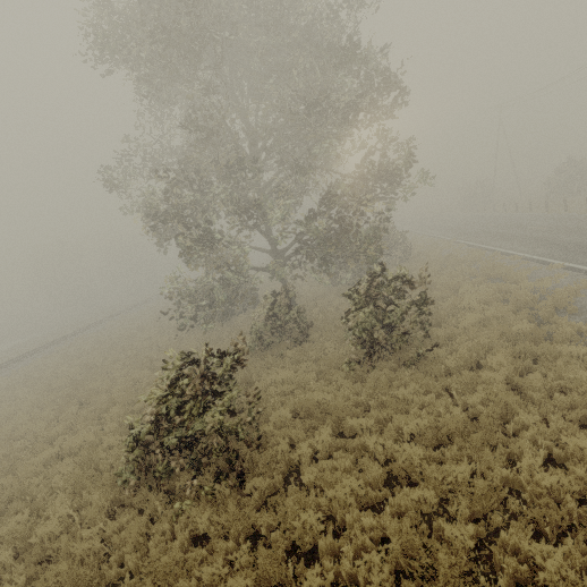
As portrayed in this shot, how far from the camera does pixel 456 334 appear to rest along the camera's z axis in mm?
11929

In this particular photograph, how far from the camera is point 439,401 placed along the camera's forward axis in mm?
8532

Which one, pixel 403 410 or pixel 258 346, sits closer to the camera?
pixel 403 410

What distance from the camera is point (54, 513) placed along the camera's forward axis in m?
7.92

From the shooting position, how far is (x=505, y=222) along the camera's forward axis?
31.4m

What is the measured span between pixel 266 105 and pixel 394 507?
685 inches

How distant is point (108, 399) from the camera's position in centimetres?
1483

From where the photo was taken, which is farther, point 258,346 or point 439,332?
point 258,346

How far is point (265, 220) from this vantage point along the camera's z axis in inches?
666

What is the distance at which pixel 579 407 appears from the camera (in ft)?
23.7

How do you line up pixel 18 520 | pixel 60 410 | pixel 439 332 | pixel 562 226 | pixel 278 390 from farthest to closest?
pixel 562 226, pixel 60 410, pixel 439 332, pixel 278 390, pixel 18 520

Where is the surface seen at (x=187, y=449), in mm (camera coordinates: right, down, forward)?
(-2261, 3327, 7349)

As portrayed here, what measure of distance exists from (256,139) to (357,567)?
1966 cm

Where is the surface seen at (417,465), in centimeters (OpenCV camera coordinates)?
(222, 312, 650)

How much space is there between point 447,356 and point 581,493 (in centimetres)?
498

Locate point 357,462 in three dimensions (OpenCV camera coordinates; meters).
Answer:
(1.36, 3.66, 7.65)

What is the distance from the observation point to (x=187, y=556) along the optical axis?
234 inches

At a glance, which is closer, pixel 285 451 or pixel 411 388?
pixel 285 451

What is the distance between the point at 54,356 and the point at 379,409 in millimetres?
28539

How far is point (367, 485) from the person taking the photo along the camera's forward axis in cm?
668

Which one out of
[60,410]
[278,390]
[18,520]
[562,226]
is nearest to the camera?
[18,520]
